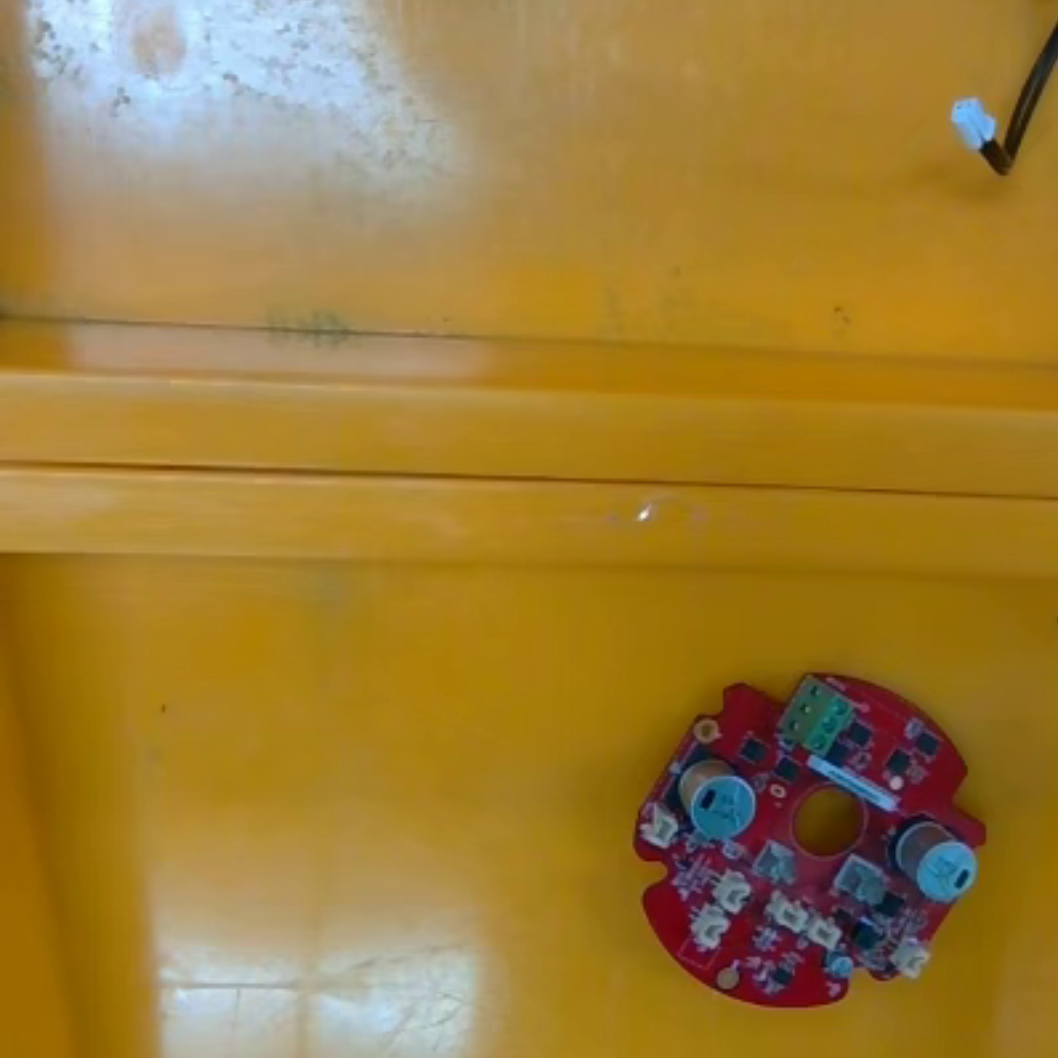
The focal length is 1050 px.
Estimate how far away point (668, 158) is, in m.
0.224
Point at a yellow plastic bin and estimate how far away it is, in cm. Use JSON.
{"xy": [338, 623], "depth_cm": 25.4}
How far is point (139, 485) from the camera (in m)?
0.177
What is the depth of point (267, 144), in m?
0.217
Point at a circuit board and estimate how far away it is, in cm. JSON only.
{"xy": [737, 894], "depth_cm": 26.8}
